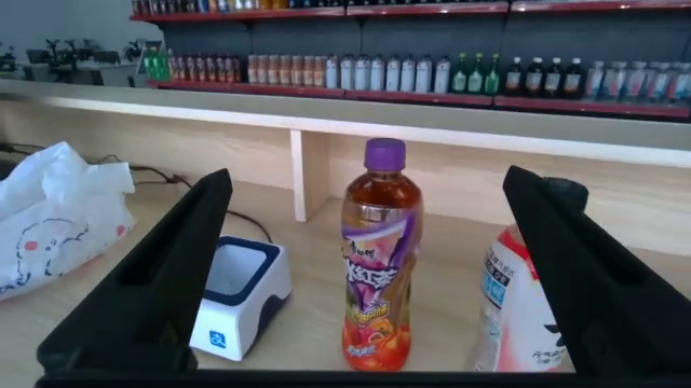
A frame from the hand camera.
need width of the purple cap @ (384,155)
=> Approx. 2.7 cm.
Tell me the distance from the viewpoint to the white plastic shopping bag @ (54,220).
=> Approx. 44.6 cm.
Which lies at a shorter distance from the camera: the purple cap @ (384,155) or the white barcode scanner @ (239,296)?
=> The purple cap.
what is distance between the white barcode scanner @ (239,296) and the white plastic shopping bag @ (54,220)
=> Approx. 29.5 cm.
